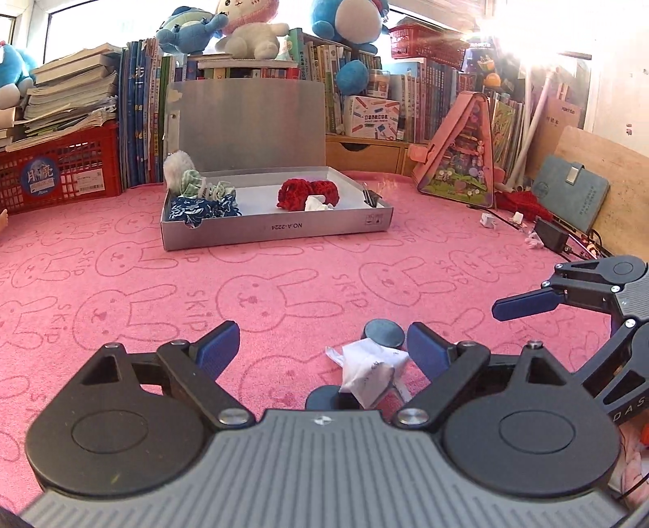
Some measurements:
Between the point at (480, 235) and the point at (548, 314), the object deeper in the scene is the point at (480, 235).
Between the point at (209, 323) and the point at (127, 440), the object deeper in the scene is the point at (209, 323).
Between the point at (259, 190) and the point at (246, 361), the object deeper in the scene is the point at (259, 190).
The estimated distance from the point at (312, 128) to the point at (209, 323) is 18.1 inches.
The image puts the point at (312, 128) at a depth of 22.3 inches.
